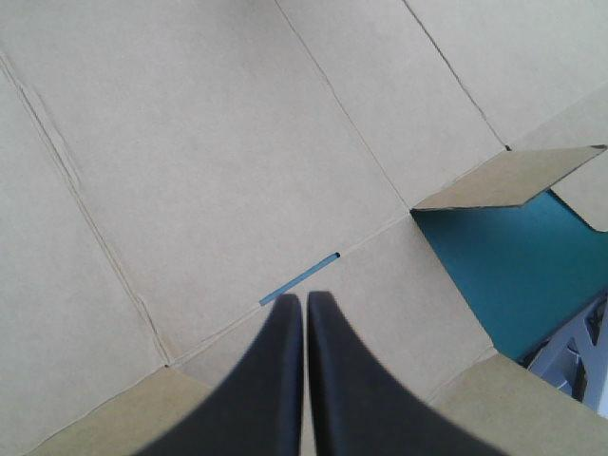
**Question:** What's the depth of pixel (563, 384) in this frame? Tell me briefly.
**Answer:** I'd estimate 314 mm.

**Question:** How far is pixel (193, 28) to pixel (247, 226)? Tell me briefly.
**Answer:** Approximately 140 mm.

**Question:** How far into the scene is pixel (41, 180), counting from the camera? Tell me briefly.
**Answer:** The depth is 265 mm.

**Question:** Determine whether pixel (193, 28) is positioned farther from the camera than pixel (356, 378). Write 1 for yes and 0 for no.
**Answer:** 1

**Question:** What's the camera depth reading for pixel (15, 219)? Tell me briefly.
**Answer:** The camera is 256 mm from pixel (15, 219).

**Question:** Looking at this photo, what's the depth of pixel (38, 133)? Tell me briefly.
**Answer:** 271 mm, roughly.

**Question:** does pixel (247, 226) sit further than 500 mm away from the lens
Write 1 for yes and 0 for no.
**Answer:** 0

